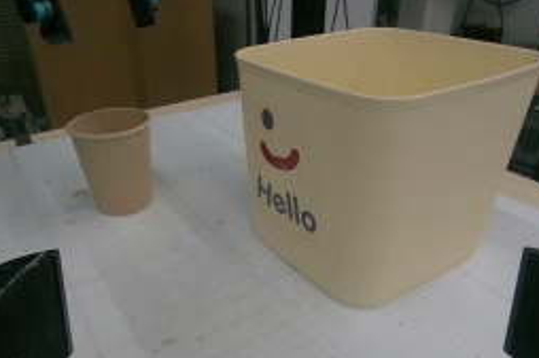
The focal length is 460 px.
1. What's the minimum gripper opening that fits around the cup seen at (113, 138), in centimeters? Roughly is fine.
I'd put it at 6 centimeters.
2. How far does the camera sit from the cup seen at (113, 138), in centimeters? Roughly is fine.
Around 38 centimeters.
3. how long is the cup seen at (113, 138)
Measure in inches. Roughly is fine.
I make the cup seen at (113, 138) about 4 inches.
